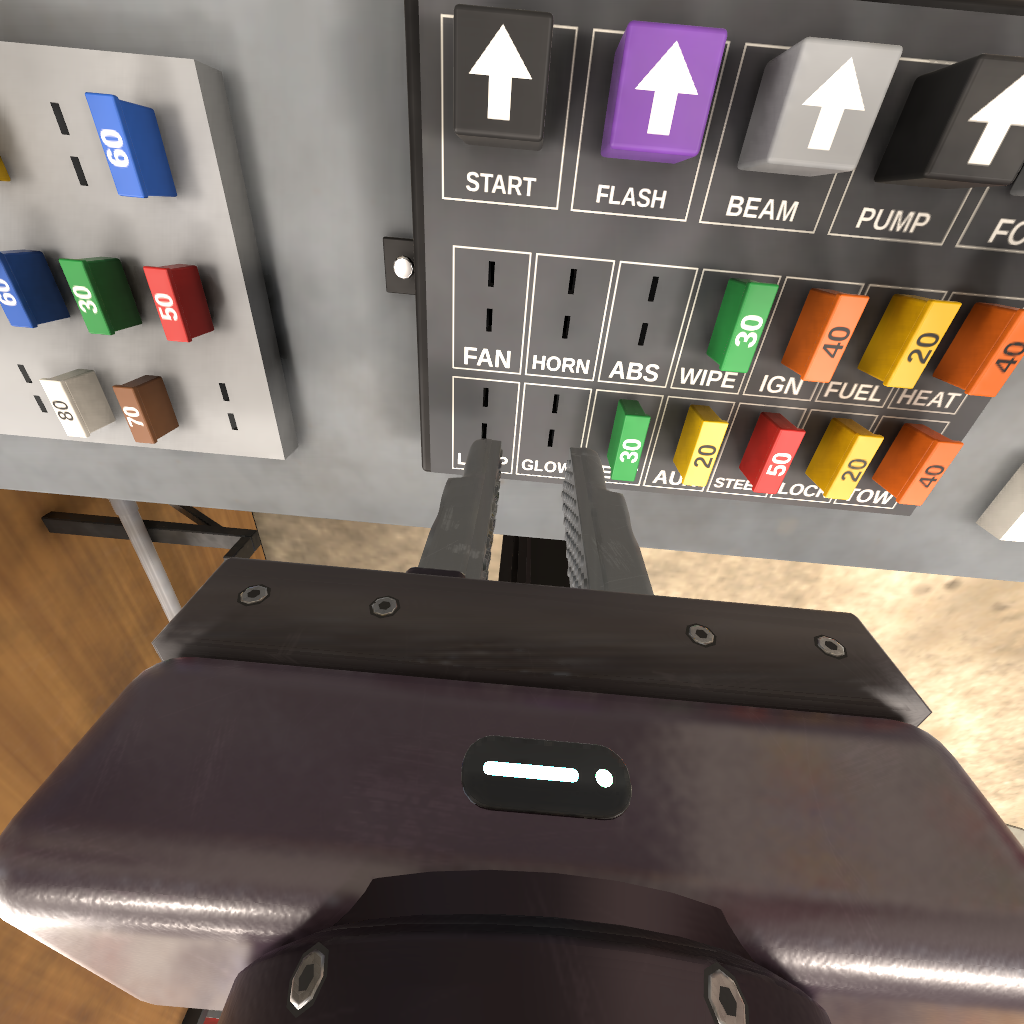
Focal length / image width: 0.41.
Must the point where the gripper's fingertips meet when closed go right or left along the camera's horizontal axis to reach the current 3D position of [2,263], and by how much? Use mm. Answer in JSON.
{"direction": "left", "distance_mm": 226}

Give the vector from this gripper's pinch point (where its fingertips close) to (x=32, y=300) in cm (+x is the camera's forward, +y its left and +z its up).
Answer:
(4.4, 22.8, 8.1)

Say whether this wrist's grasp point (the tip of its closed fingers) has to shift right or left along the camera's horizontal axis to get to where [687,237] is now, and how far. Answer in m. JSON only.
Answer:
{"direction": "right", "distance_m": 0.058}

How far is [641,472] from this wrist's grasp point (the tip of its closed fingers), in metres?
0.082

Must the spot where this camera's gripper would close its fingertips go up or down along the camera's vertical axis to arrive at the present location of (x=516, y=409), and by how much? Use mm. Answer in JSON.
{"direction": "up", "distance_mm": 31}

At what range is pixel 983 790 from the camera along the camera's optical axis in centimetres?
203.4

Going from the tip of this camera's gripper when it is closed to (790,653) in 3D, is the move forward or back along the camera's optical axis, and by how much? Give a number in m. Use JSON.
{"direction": "back", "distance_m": 0.093}

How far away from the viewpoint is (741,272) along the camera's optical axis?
0.566ft

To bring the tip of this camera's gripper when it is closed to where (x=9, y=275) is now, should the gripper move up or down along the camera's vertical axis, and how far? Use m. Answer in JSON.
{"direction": "up", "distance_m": 0.087}

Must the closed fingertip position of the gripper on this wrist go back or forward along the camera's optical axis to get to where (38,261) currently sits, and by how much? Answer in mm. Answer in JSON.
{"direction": "forward", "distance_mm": 45}

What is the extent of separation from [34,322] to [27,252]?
0.030 m

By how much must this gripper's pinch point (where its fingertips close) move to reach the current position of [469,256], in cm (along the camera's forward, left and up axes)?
(1.1, 2.4, 8.3)

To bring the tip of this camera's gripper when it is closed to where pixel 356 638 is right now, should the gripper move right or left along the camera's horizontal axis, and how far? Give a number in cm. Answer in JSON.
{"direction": "left", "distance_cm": 3.0}

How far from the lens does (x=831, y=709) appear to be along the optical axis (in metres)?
0.064

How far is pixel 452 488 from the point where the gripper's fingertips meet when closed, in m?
0.045

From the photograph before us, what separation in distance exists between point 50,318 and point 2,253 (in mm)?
29

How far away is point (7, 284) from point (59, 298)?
22mm

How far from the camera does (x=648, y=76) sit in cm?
12.5

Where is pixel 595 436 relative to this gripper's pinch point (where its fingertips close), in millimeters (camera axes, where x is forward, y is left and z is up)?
(50, -32, 20)

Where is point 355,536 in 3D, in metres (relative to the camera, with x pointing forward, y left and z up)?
(1.401, 0.487, -0.076)
